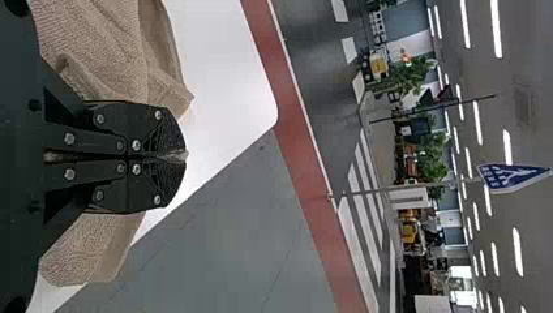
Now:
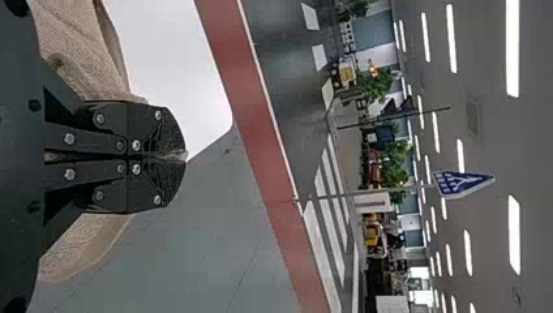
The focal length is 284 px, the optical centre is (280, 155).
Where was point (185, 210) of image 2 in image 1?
[223, 207]
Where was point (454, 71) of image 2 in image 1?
[499, 56]
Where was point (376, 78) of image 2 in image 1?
[410, 69]
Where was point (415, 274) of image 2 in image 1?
[456, 273]
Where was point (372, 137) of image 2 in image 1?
[406, 130]
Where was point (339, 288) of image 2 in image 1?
[376, 288]
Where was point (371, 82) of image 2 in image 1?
[404, 73]
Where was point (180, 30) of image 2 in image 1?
[226, 23]
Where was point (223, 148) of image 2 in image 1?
[258, 144]
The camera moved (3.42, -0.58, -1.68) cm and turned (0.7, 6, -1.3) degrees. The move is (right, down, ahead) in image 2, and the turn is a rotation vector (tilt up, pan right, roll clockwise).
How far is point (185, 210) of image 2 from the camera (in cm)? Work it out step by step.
In image 1: (223, 207)
Lens distortion: small
Corrected for the turn = (223, 207) rotated by (-0.7, -6, 1.3) degrees = (190, 210)
Disparity in x = 190 - 185 = 5 px, too small to triangulate
Depth by eye ~ 161.2 cm
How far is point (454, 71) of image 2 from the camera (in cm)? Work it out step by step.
In image 1: (499, 56)
Lens distortion: small
Corrected for the turn = (499, 56) rotated by (-0.7, -6, 1.3) degrees = (456, 71)
Disparity in x = 456 - 454 = 2 px, too small to triangulate
Depth by eye ~ 554.4 cm
